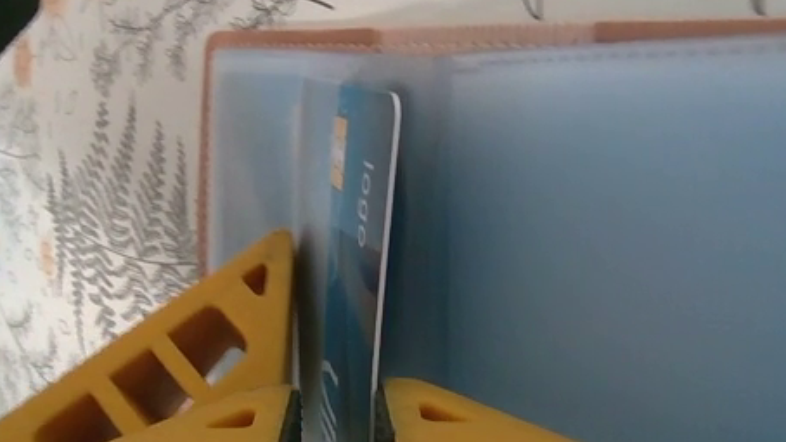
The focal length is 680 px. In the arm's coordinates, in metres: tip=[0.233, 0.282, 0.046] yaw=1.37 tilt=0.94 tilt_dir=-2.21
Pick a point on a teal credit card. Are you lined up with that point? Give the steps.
Teal credit card: pixel (354, 207)
Going straight down, the gripper lands at: (463, 366)
Gap right in the picture ≈ -0.009 m
Gap up in the picture ≈ 0.027 m
Picture right, in the arm's axes = (cos(yaw), sin(yaw)) = (cos(1.37), sin(1.37)) = (0.199, 0.980)
Picture up, in the arm's axes = (-sin(yaw), cos(yaw)) = (-0.980, 0.199)
Move = gap right * picture right + gap up * picture up = -0.009 * (0.199, 0.980) + 0.027 * (-0.980, 0.199) = (-0.028, -0.003) m
New position = tip + move = (0.233, 0.282) + (-0.028, -0.003) = (0.205, 0.279) m
Length of the move = sqrt((-0.028)^2 + (-0.003)^2) = 0.028 m
Lined up (within 0.02 m)? 0.028 >= 0.02, so no
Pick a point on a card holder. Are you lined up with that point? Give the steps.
Card holder: pixel (608, 274)
Going straight down, the gripper lands at: (463, 366)
Gap right in the picture ≈ 0.022 m
Gap up in the picture ≈ 0.020 m
Picture right, in the arm's axes = (cos(yaw), sin(yaw)) = (cos(1.37), sin(1.37)) = (0.199, 0.980)
Picture up, in the arm's axes = (-sin(yaw), cos(yaw)) = (-0.980, 0.199)
Move = gap right * picture right + gap up * picture up = 0.022 * (0.199, 0.980) + 0.020 * (-0.980, 0.199) = (-0.015, 0.026) m
New position = tip + move = (0.233, 0.282) + (-0.015, 0.026) = (0.218, 0.308) m
Length of the move = sqrt((-0.015)^2 + 0.026^2) = 0.030 m
Lined up (within 0.02 m)? 0.030 >= 0.02, so no
